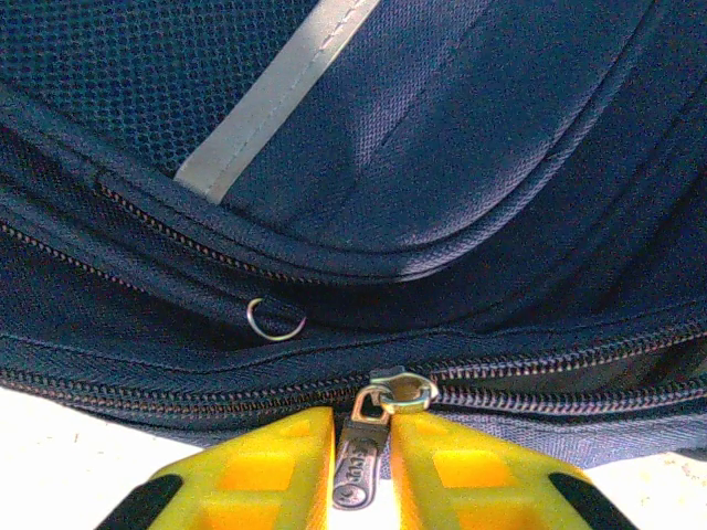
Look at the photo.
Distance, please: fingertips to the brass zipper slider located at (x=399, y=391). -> Around 1.4 cm
